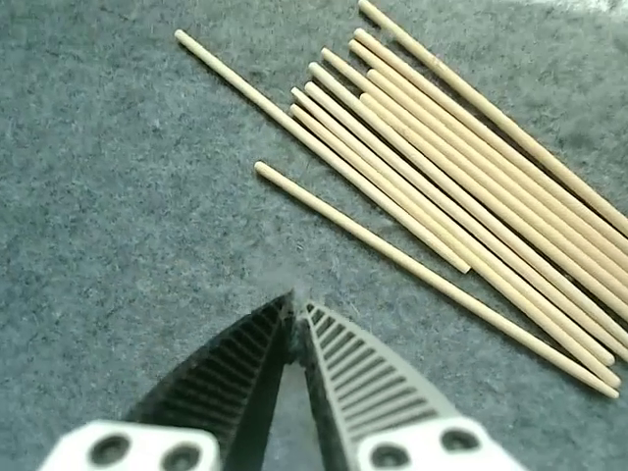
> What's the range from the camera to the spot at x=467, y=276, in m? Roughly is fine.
Estimated at 0.20 m.
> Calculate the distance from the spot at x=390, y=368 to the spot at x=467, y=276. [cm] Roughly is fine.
Just about 12 cm.
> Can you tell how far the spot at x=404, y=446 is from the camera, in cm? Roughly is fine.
Estimated at 7 cm.
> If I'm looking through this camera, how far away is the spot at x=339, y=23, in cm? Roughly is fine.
Roughly 23 cm from the viewpoint.
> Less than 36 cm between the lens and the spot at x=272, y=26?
yes
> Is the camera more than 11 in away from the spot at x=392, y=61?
no
